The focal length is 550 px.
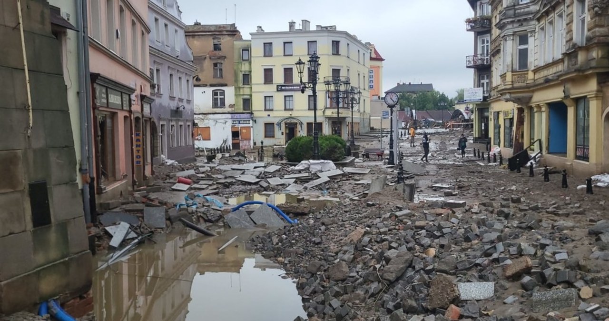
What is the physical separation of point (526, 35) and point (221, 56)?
34446 millimetres

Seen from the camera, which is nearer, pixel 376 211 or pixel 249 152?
pixel 376 211

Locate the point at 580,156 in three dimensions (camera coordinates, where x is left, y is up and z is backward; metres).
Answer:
(-9.85, 0.14, -19.73)

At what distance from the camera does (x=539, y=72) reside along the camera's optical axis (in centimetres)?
2459

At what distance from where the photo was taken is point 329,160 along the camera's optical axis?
93.1 feet

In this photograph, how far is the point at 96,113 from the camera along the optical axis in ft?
46.0

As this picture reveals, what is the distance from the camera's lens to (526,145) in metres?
28.3

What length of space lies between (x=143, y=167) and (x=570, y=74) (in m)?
15.1

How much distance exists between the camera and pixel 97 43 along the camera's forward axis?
46.6 feet

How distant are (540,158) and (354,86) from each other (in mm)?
37065

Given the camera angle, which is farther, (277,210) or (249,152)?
(249,152)

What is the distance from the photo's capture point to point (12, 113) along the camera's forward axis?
513 centimetres

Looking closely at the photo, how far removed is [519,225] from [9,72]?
775cm

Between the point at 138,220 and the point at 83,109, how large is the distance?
112 inches

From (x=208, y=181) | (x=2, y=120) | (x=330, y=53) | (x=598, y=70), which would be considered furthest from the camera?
(x=330, y=53)

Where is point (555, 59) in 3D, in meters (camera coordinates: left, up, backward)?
(-9.99, 4.00, -21.94)

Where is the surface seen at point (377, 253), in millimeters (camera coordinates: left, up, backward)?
(-1193, -1529, -9078)

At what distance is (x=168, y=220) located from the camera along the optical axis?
13.8 m

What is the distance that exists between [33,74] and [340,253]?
609 cm

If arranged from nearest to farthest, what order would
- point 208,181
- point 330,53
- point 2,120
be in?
point 2,120 → point 208,181 → point 330,53

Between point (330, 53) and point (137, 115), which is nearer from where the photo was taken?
point (137, 115)

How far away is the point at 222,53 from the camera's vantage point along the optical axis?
184 ft

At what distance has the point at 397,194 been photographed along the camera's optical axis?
16.0 meters
